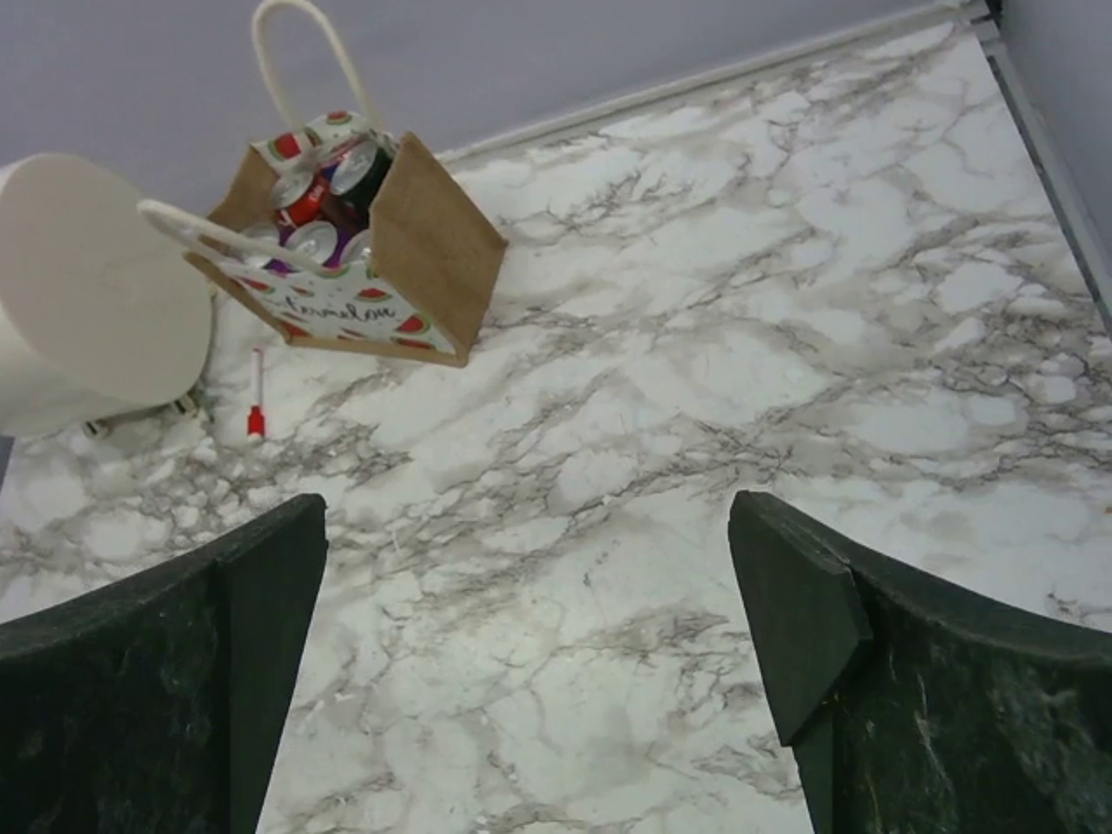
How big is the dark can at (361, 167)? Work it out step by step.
Physical size ≈ 6.0 cm
Edges: (346, 208), (372, 141)
Size in pixels = √((372 - 346)² + (208 - 141)²) = 72 px
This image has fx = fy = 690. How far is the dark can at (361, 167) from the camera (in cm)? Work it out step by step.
Depth = focal length · physical size / size in pixels = 690 · 6.0 / 72 = 57.5 cm
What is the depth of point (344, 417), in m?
0.669
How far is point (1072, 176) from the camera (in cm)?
52.7
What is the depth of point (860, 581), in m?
0.093
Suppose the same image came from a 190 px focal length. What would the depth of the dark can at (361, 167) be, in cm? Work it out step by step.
Depth = focal length · physical size / size in pixels = 190 · 6.0 / 72 = 15.8 cm
